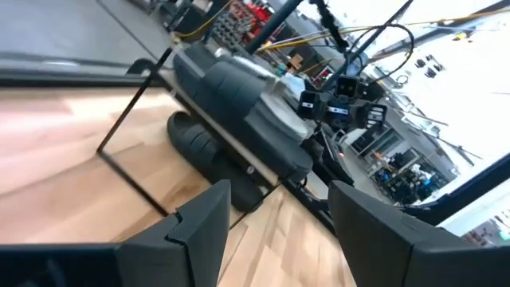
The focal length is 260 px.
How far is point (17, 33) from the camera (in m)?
1.57
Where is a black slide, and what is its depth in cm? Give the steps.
Location: (195, 144)
Endpoints: (169, 118), (258, 206)
Size in pixels = √((258 − 169)² + (206 − 118)²) = 125 px
Actual size ≈ 24.0 cm
Depth = focal length × actual size / size in pixels = 260 × 24.0 / 125 = 49.9 cm
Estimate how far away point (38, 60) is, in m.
1.51
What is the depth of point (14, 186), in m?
0.24
